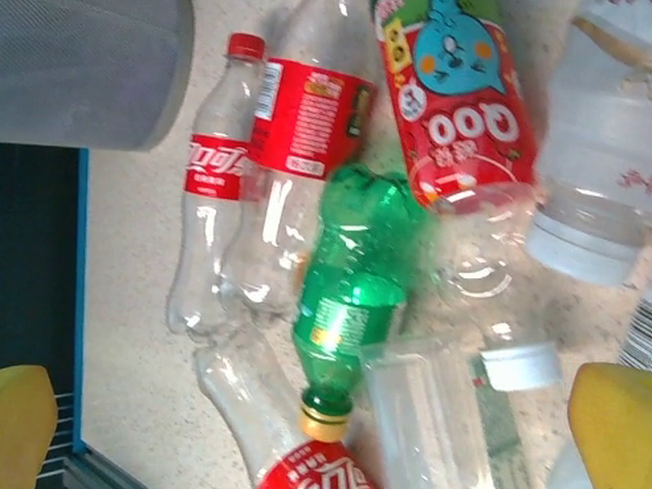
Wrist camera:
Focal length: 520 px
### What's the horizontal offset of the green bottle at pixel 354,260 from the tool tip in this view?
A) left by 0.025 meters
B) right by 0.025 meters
B) right by 0.025 meters

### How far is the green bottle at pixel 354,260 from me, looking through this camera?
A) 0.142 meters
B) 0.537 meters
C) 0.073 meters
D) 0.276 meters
D) 0.276 meters

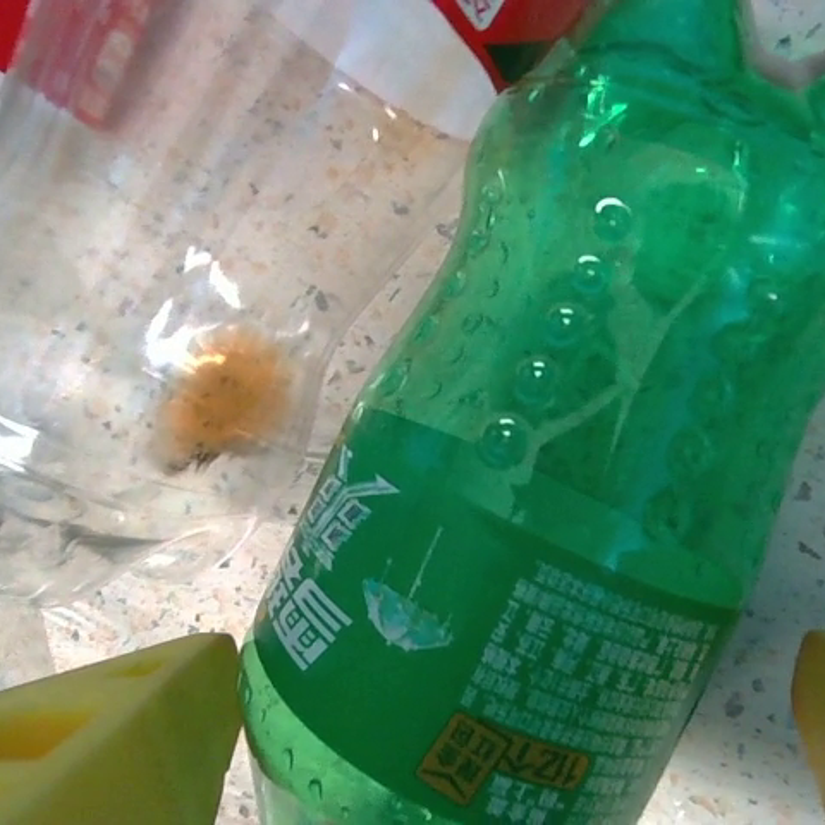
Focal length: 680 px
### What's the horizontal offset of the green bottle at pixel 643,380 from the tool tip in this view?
Right by 0.013 meters

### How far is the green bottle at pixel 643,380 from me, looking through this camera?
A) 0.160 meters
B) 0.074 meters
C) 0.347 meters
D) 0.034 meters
B) 0.074 meters

